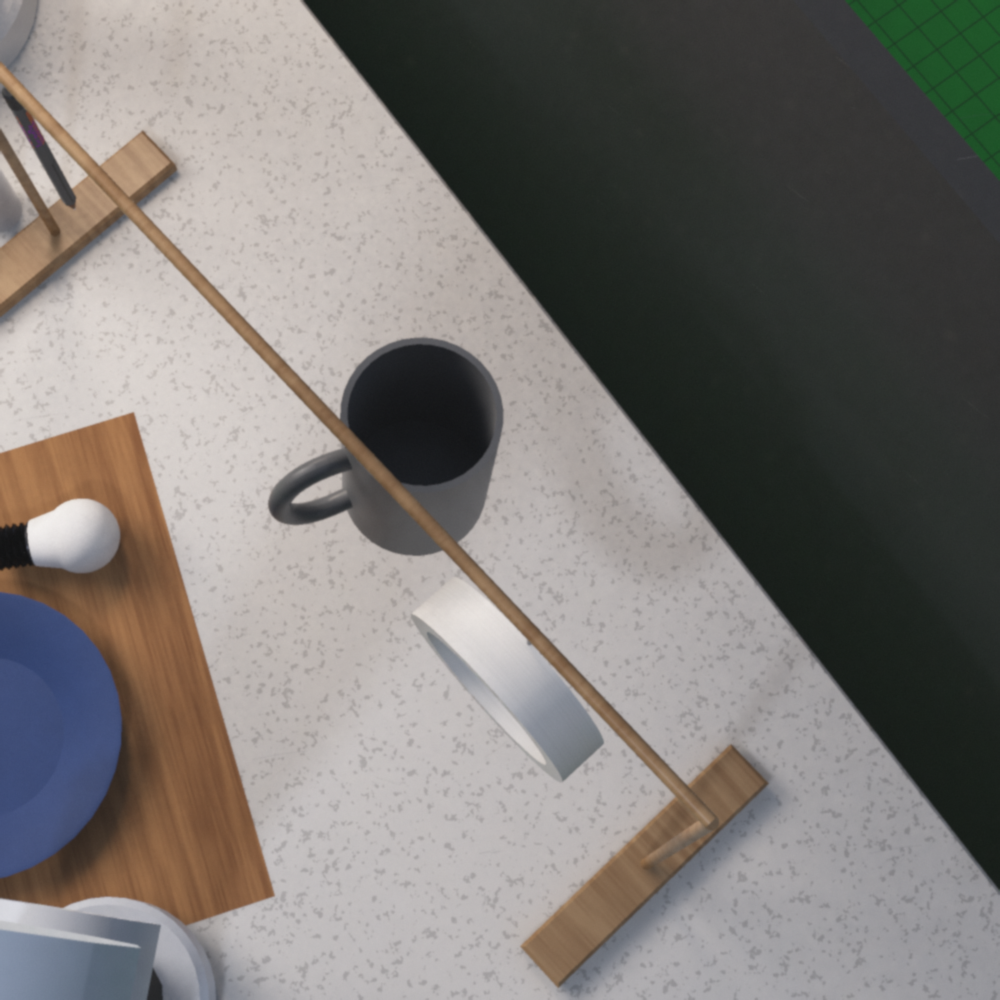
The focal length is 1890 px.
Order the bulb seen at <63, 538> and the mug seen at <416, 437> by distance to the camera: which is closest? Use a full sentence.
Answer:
For the bulb seen at <63, 538> versus the mug seen at <416, 437>, closer to the camera is the mug.
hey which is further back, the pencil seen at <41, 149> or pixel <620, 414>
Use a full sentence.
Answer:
For the pencil seen at <41, 149> versus pixel <620, 414>, the deeper object is pixel <620, 414>.
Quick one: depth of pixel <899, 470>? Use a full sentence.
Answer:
Pixel <899, 470> lies at roughly 1.180 meters from the camera.
